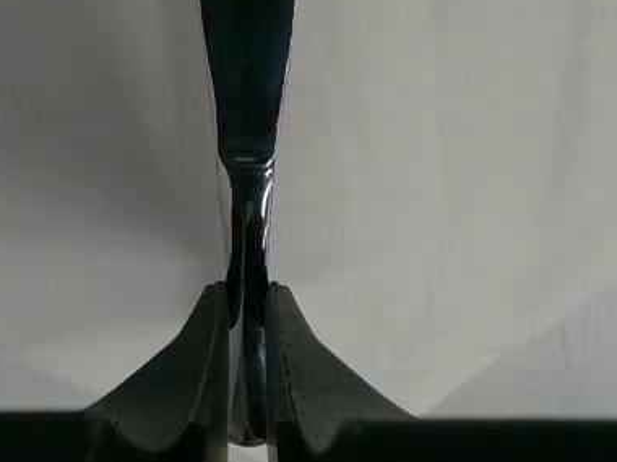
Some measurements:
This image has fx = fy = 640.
**I want to know how far the spot at pixel <164, 336> is from the spot at pixel <573, 320>. Use centimetres.**
12.8 cm.

**Tell me the distance from the viewpoint to the slim table knife near <247, 20>. Use centimetres.**
9.8 cm.

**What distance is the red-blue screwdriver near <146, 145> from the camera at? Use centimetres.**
Red-blue screwdriver not visible.

